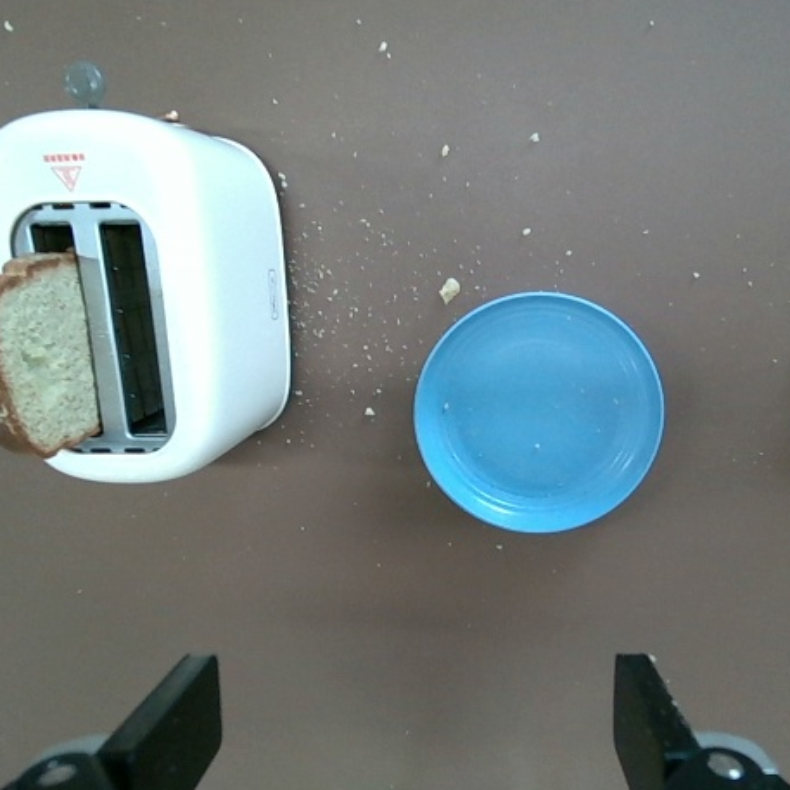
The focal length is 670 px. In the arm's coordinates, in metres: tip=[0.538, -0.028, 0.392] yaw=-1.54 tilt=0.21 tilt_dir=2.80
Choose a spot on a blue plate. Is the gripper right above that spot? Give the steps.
Blue plate: pixel (538, 400)
Spot straight below the gripper: (485, 358)
Gap right in the picture ≈ 0.042 m
Gap up in the picture ≈ -0.035 m
Picture right, in the arm's axes = (cos(yaw), sin(yaw)) = (cos(-1.54), sin(-1.54)) = (0.031, -1.000)
Picture up, in the arm's axes = (-sin(yaw), cos(yaw)) = (1.000, 0.031)
Move = gap right * picture right + gap up * picture up = 0.042 * (0.031, -1.000) + (-0.035) * (1.000, 0.031) = (-0.034, -0.043) m
New position = tip + move = (0.538, -0.028) + (-0.034, -0.043) = (0.504, -0.071) m
Distance to move = sqrt((-0.034)^2 + (-0.043)^2) = 0.055 m
Lined up (within 0.02 m)? 0.055 >= 0.02, so no
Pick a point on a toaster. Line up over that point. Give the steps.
Toaster: pixel (166, 210)
Spot straight below the gripper: (485, 358)
Gap right in the picture ≈ -0.174 m
Gap up in the picture ≈ 0.116 m
Picture right, in the arm's axes = (cos(yaw), sin(yaw)) = (cos(-1.54), sin(-1.54)) = (0.031, -1.000)
Picture up, in the arm's axes = (-sin(yaw), cos(yaw)) = (1.000, 0.031)
Move = gap right * picture right + gap up * picture up = -0.174 * (0.031, -1.000) + 0.116 * (1.000, 0.031) = (0.111, 0.178) m
New position = tip + move = (0.538, -0.028) + (0.111, 0.178) = (0.649, 0.150) m
Distance to move = sqrt(0.111^2 + 0.178^2) = 0.210 m
Lined up before the move (within 0.02 m)? 0.210 >= 0.02, so no
